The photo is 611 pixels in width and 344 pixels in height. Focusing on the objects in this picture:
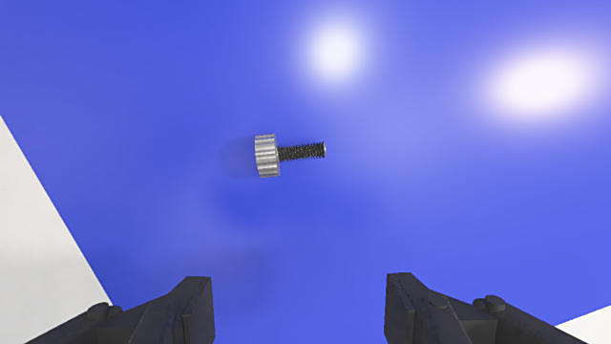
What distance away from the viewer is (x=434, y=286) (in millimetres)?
149

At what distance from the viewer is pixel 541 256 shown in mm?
148

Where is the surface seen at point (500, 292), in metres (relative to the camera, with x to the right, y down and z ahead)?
(0.103, 0.064, 0.151)

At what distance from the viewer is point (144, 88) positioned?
12.8 centimetres

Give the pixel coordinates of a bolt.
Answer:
[270, 156]

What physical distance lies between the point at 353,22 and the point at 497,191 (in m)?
0.107

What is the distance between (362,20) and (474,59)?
0.055m

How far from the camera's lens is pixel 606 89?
13.4cm

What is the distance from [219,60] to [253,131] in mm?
34

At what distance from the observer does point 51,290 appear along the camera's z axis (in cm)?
14.4

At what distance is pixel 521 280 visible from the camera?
150mm

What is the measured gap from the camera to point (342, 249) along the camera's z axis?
144mm

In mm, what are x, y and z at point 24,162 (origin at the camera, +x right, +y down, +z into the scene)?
(-131, -4, 133)

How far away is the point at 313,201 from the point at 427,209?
0.057m

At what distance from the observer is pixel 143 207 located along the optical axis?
137 millimetres
